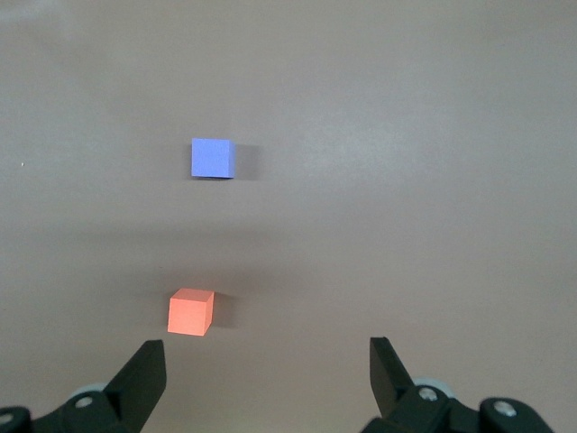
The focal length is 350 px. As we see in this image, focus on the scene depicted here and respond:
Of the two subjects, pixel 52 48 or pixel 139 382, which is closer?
pixel 139 382

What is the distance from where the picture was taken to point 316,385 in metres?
0.654

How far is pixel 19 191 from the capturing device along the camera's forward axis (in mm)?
624

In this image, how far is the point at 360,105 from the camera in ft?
1.956

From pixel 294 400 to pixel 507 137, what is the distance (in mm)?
610

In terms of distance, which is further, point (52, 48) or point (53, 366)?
point (53, 366)

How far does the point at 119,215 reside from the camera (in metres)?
0.626

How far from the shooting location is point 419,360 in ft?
2.113

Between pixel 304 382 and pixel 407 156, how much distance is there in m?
0.456

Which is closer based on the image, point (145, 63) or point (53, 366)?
point (145, 63)

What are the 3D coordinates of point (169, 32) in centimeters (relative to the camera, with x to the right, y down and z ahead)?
(-20.6, -31.6, 58.9)

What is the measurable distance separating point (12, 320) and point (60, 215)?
22.7 centimetres

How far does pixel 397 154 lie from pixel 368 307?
10.92 inches

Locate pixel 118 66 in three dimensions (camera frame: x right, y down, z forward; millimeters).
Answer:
(-297, -262, 597)

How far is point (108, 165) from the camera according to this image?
61.6cm

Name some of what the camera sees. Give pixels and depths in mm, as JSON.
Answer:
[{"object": "orange block", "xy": [190, 311], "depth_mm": 582}, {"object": "purple block", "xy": [213, 158], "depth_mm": 550}]

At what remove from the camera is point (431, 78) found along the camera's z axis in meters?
0.589

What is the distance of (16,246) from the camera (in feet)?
2.084
